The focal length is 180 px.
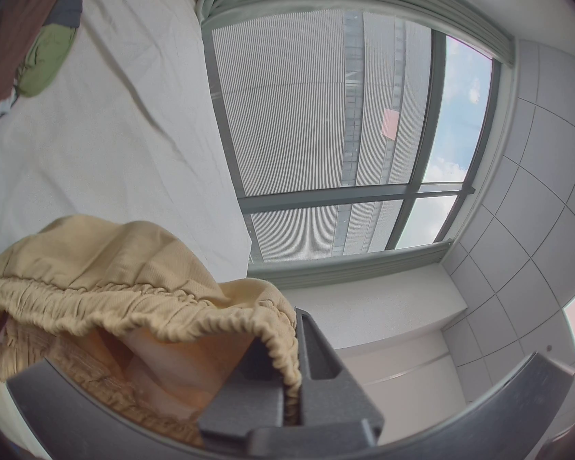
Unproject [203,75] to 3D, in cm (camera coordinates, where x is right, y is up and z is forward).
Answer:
(-45.4, 82.9, 68.6)

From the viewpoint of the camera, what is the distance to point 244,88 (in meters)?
0.905

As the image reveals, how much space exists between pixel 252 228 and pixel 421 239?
6.675 ft

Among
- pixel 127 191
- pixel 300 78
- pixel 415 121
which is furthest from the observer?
pixel 415 121

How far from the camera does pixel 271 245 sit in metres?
1.693

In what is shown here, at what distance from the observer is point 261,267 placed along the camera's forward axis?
5.960ft

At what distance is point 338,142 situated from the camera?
1208 mm

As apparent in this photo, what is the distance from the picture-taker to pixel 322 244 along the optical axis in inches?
68.79

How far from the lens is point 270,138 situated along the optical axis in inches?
45.79

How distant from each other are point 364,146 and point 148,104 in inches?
53.99

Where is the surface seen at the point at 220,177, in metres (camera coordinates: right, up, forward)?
(-0.402, 0.309, 0.989)

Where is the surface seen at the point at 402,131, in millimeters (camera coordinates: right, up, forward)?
(927, 772, 1133)

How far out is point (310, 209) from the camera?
1462mm

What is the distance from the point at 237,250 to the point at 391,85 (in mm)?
1618

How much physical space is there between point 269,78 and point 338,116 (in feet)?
1.744

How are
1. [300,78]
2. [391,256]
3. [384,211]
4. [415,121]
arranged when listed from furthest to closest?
[391,256], [384,211], [415,121], [300,78]

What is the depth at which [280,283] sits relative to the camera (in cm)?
196.5

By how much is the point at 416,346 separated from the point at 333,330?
1.357 m

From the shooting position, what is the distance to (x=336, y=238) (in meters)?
1.712

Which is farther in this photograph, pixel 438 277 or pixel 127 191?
pixel 438 277

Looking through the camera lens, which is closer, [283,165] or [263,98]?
[263,98]

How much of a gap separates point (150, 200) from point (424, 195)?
2.017 metres
